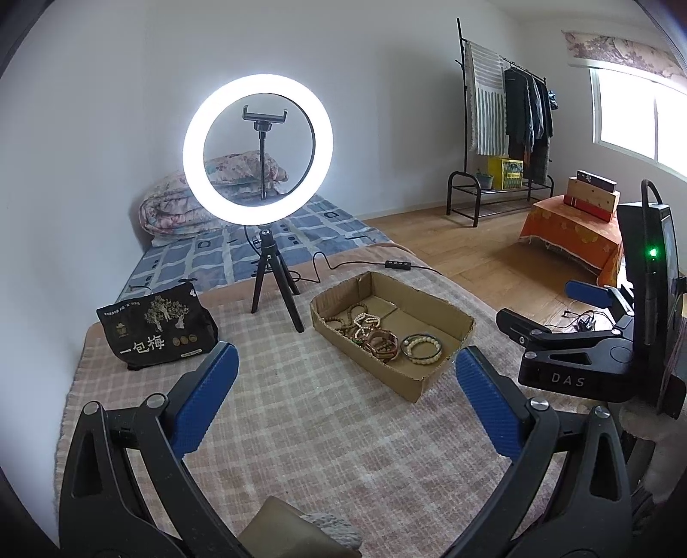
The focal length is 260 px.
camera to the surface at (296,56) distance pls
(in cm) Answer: Approximately 129.2 cm.
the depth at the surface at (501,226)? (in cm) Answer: Estimated at 181.4 cm.
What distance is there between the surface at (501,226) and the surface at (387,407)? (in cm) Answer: Roughly 196.6 cm.
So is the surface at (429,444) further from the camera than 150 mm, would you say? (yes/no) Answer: Yes.
